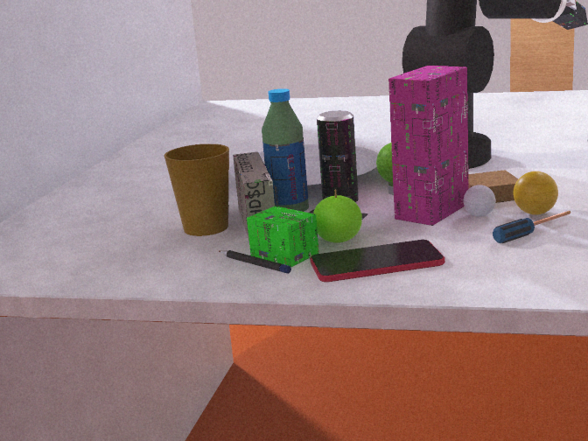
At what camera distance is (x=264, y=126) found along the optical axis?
117.6 centimetres

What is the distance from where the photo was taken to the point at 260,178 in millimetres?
1087

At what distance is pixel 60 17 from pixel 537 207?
864 millimetres

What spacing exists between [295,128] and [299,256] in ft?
0.746

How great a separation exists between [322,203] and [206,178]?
0.163 m

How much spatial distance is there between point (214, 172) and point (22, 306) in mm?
295

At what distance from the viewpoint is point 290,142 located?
116.7cm

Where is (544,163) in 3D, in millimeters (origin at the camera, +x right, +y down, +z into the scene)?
(406, -93, 1341)

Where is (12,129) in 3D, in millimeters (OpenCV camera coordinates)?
(-434, -141, 1304)

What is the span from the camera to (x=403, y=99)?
1.076m

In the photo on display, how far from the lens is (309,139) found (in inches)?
63.65

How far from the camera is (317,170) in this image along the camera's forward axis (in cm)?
139.4

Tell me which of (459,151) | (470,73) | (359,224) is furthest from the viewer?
(470,73)

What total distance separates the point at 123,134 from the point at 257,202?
0.676 metres

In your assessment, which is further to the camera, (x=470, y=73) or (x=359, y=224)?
(x=470, y=73)

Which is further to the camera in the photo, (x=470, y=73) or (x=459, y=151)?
(x=470, y=73)

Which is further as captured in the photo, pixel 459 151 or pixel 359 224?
pixel 459 151

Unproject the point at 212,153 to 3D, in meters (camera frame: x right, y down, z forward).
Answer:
(-0.115, -0.094, 1.175)

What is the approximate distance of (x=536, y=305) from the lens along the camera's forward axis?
859 millimetres

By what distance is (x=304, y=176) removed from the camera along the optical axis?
47.23 inches

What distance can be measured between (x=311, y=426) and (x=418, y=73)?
1.139 meters

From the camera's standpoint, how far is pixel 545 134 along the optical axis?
4.965ft

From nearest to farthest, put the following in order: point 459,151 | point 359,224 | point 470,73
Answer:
point 359,224 → point 459,151 → point 470,73
